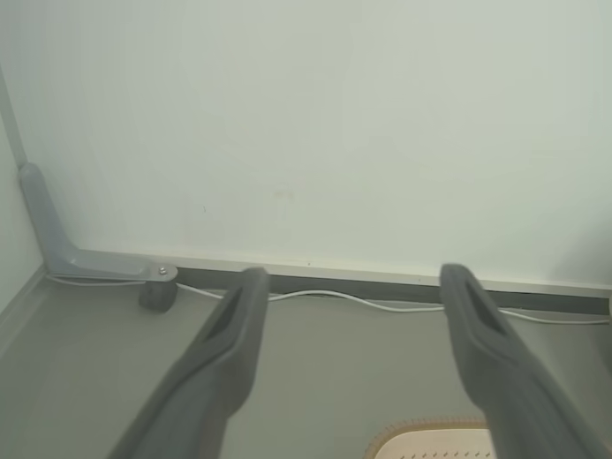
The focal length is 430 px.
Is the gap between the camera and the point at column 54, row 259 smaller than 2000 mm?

yep

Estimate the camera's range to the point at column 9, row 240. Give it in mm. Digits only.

668

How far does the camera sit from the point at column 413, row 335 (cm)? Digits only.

74.3

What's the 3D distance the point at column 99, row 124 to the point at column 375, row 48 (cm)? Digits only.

41.6

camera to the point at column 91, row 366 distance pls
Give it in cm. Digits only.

67.3

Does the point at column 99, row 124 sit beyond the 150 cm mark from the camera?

nope

